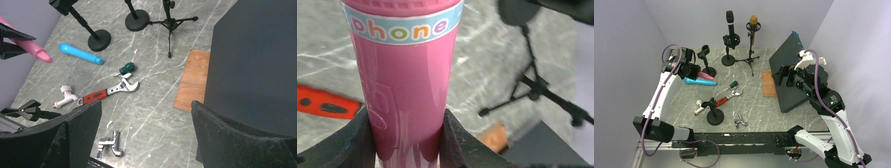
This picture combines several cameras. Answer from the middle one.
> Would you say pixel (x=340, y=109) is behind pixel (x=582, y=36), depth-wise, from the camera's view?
no
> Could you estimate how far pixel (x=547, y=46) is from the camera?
590 mm
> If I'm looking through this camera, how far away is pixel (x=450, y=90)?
489 mm
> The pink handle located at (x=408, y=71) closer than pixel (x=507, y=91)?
yes
